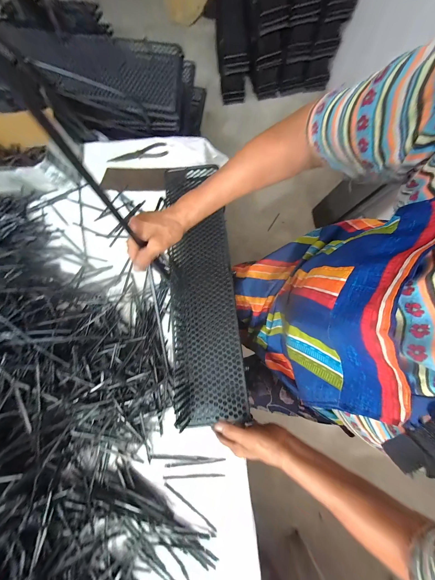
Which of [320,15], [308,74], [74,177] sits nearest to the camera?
[74,177]

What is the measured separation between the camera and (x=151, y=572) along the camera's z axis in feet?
1.352

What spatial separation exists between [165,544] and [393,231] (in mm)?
662

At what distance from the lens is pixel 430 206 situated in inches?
7.23

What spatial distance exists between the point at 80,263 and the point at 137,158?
0.382 metres

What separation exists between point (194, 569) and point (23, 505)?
35.1cm

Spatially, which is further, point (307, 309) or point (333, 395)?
point (307, 309)

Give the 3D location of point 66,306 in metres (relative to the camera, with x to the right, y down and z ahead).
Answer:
(-0.413, 0.046, 0.584)

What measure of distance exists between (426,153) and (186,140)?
723mm

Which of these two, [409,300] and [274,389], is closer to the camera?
[409,300]

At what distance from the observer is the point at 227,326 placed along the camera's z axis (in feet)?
1.505

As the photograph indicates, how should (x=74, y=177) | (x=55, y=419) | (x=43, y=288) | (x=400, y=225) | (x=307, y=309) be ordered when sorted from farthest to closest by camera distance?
1. (x=74, y=177)
2. (x=43, y=288)
3. (x=55, y=419)
4. (x=307, y=309)
5. (x=400, y=225)

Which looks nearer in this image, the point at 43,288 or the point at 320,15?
the point at 43,288

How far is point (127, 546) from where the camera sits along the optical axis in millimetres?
429

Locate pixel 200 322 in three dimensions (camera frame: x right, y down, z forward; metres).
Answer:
(-0.037, 0.072, 0.465)

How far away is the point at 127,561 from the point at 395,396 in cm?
60.6

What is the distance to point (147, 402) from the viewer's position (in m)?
0.491

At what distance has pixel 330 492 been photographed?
1.003ft

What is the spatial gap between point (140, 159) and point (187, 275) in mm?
477

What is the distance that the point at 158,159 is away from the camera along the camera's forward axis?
2.322 feet

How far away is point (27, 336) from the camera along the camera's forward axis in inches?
18.11

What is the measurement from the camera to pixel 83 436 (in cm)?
43.4

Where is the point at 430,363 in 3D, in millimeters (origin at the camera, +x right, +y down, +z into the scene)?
(159, 55, 162)
